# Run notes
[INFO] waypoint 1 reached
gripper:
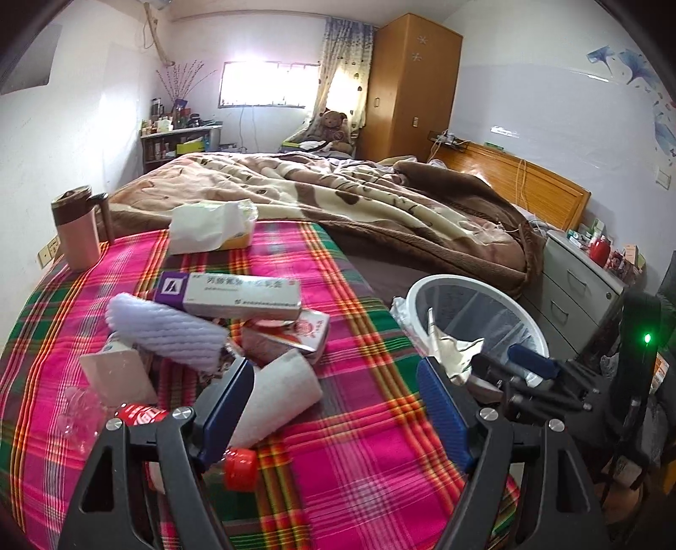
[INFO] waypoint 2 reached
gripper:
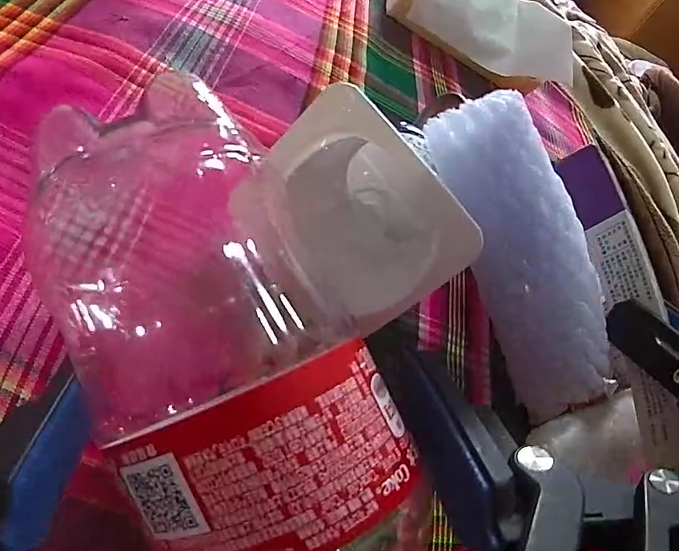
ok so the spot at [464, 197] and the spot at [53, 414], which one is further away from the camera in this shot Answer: the spot at [464, 197]
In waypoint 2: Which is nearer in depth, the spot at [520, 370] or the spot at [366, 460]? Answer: the spot at [366, 460]
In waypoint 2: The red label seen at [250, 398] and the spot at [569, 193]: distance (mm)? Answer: 151 millimetres
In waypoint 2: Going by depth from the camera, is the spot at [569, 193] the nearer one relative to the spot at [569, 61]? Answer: yep
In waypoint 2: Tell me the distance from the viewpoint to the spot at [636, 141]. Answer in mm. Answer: 683 millimetres
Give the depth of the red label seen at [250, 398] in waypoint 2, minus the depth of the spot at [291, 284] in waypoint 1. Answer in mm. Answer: -159 millimetres
